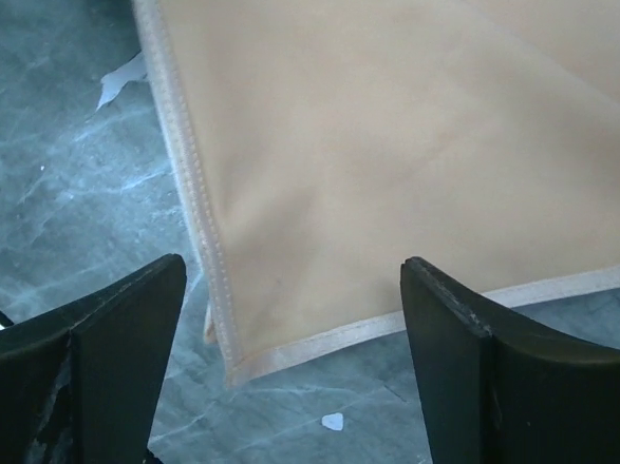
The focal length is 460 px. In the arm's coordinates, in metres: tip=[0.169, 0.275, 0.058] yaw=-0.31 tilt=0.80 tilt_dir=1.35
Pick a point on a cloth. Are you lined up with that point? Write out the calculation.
Cloth: pixel (474, 113)
Going straight down, the gripper lands at: (307, 244)
Offset right in the image ≈ 0.069 m
Offset up in the image ≈ 0.055 m
Image right, in the arm's axes = (cos(yaw), sin(yaw)) = (cos(-0.31), sin(-0.31)) = (0.952, -0.305)
Image up, in the arm's axes = (-sin(yaw), cos(yaw)) = (0.305, 0.952)
Move = offset right × image right + offset up × image up = 0.069 × (0.952, -0.305) + 0.055 × (0.305, 0.952) = (0.082, 0.031) m
Goal = tip + move = (0.169, 0.275) + (0.082, 0.031) = (0.251, 0.306) m
Length of the move = √(0.082² + 0.031²) = 0.088 m
Lined up (within 0.02 m)? 0.088 ≥ 0.02, so no
